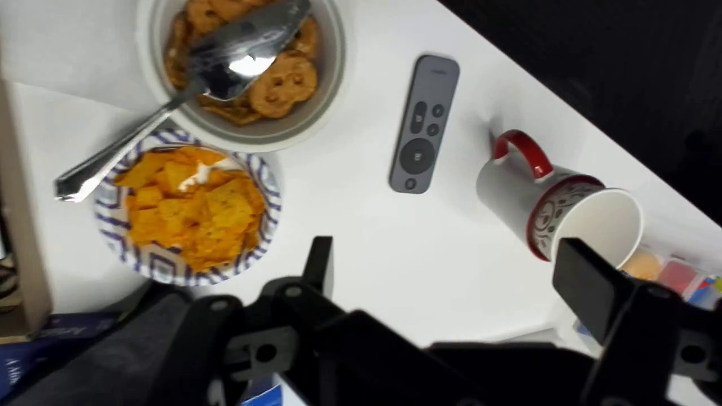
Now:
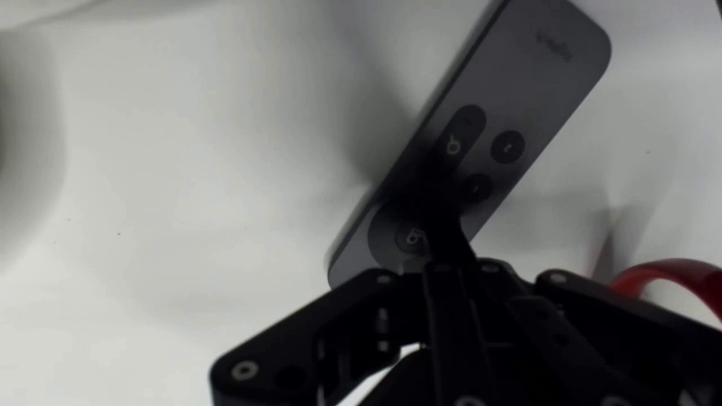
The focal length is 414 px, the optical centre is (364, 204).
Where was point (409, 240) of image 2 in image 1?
[416, 159]
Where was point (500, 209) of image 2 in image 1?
[445, 135]
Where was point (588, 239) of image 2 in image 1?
[485, 134]
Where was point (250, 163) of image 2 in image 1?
[349, 151]
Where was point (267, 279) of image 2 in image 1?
[366, 196]
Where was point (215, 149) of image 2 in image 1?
[336, 151]
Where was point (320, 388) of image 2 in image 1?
on the gripper
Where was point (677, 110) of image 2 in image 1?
[494, 74]
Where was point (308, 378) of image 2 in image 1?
on the gripper
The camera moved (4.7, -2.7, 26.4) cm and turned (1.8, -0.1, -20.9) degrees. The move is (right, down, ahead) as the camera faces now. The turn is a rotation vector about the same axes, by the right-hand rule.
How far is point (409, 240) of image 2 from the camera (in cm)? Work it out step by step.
Match in image 1: (416, 159)
Lens distortion: small
With the camera's turn undone = (416, 159) rotated by (-1.8, 0.1, 20.9) degrees = (427, 193)
Disparity in y = 193 - 240 = -47 px
Pixels from centre = 193 - 204 = -11 px
Depth = (focal length × move down - pixels from centre × move ahead) / disparity = (414 × (-2.7) - (-11) × 26.4) / (-47) = (-1117.8 - (-290.4)) / (-47) = -827.4 / (-47) = 17.6 cm
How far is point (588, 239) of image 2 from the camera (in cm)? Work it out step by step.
Match in image 1: (485, 134)
Lens distortion: small
With the camera's turn undone = (485, 134) rotated by (-1.8, 0.1, 20.9) degrees = (500, 195)
Disparity in x = 500 - 588 = -88 px
Pixels from centre = 500 - 364 = 136 px
Depth = (focal length × move right - pixels from centre × move ahead) / disparity = (414 × 4.7 - 136 × 26.4) / (-88) = (1945.8 - 3590.4) / (-88) = -1644.6 / (-88) = 18.7 cm
